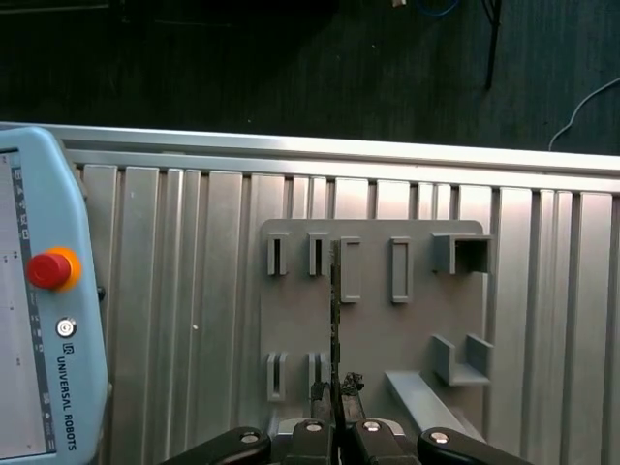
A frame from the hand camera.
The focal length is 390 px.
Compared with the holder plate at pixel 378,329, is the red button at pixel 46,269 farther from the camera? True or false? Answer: false
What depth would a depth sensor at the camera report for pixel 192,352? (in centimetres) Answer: 35.8
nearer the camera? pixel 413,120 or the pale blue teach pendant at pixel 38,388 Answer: pale blue teach pendant at pixel 38,388
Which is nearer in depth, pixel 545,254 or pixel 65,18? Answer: pixel 545,254
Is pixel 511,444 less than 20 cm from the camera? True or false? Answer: false
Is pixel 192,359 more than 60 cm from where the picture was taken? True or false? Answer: false
